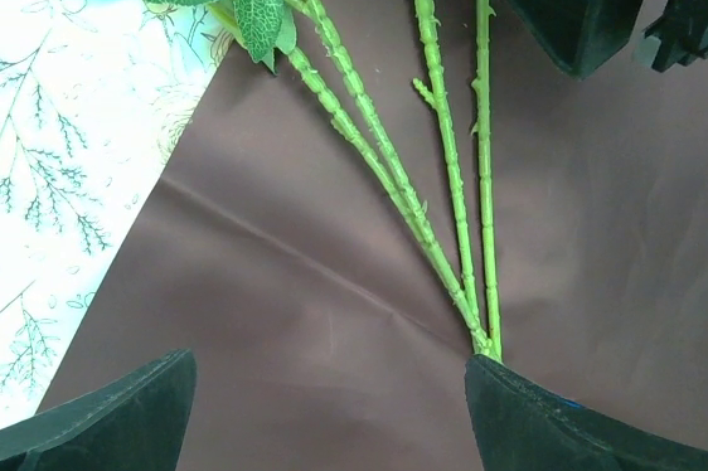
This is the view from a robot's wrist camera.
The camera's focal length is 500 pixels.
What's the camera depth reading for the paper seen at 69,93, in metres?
The depth is 0.196 metres.
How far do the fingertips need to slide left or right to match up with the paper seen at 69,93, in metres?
Around 0.105 metres left.
